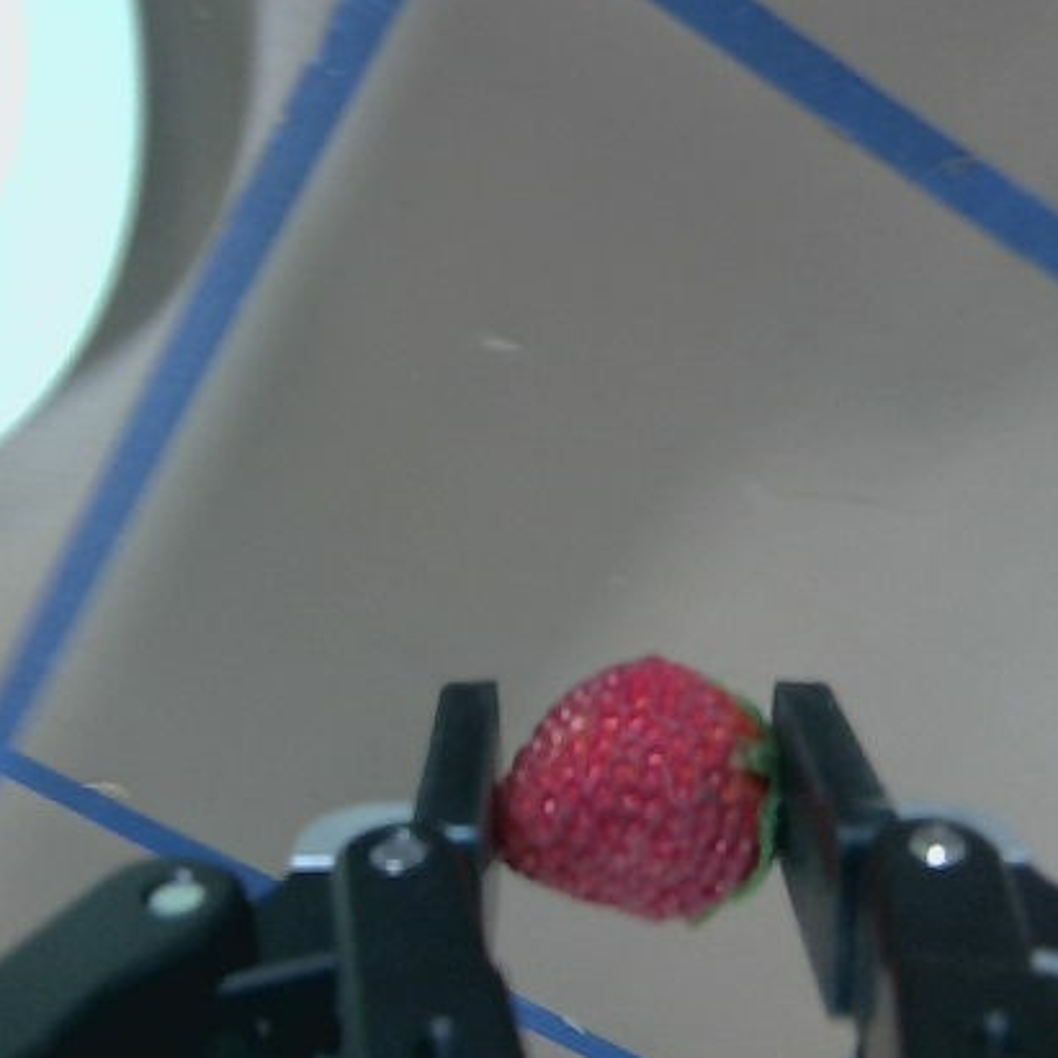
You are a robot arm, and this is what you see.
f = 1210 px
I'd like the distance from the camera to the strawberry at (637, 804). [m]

0.139 m.

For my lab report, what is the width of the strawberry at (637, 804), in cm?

3.1 cm.

